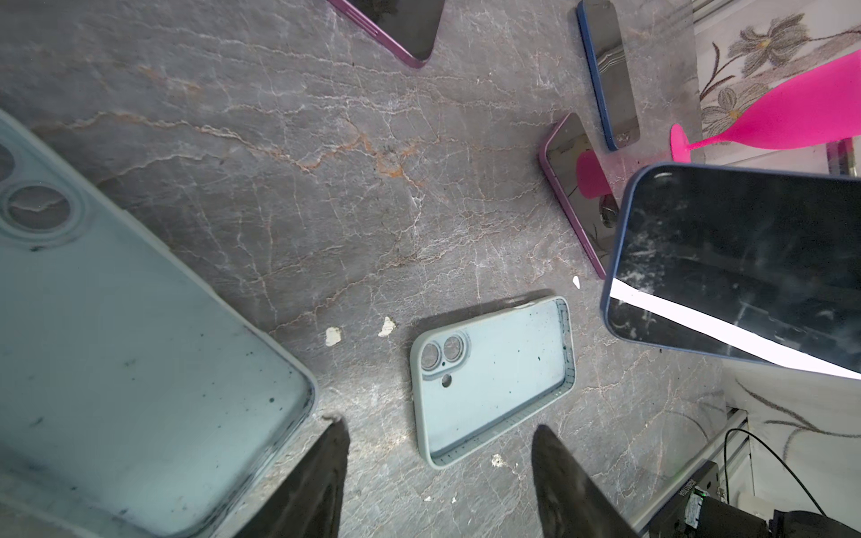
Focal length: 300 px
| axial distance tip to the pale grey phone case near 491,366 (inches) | 3.7 |
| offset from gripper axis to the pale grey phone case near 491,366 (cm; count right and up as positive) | (+3.7, -6.4) |
